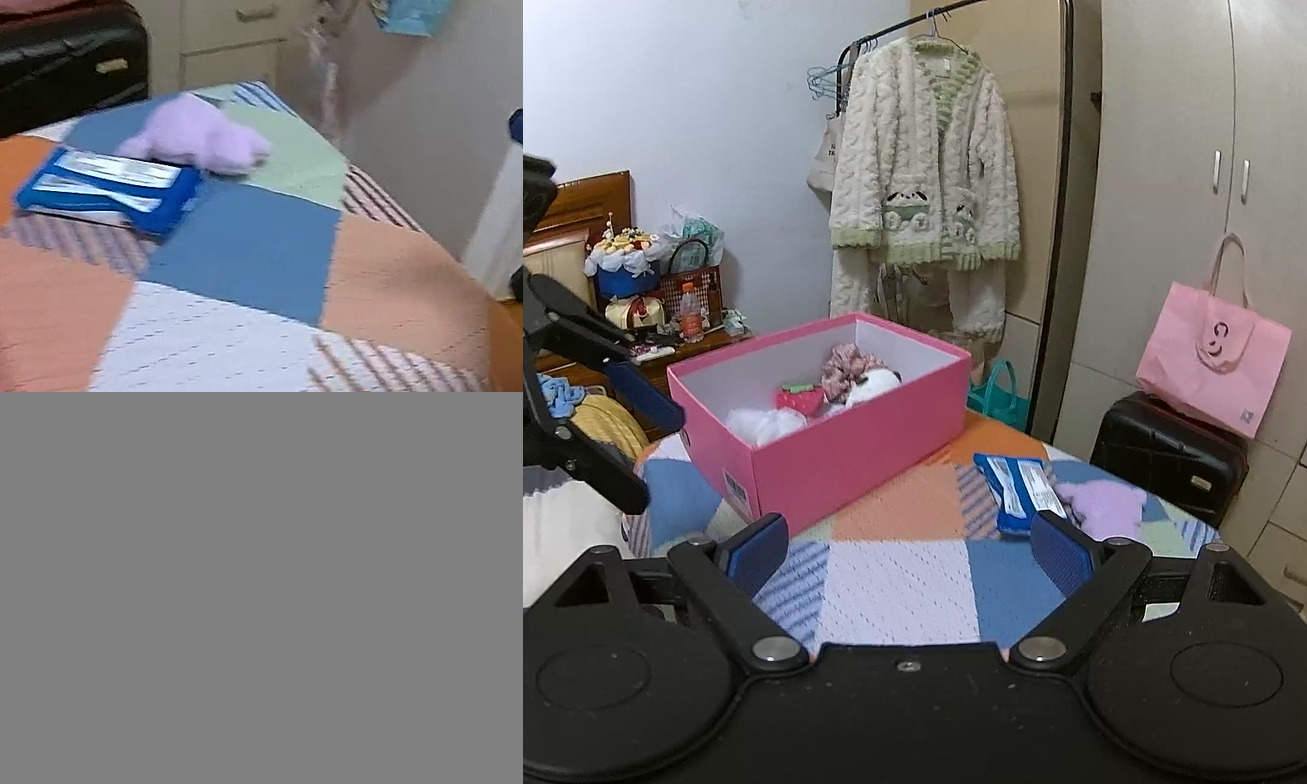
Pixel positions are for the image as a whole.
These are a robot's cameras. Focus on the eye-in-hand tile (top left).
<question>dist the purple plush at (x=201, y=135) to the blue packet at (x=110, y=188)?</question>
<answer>Straight line: 0.088 m.</answer>
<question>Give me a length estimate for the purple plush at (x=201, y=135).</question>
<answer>About 0.102 m.</answer>
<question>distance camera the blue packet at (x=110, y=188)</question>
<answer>The blue packet at (x=110, y=188) sits about 0.432 m away.</answer>
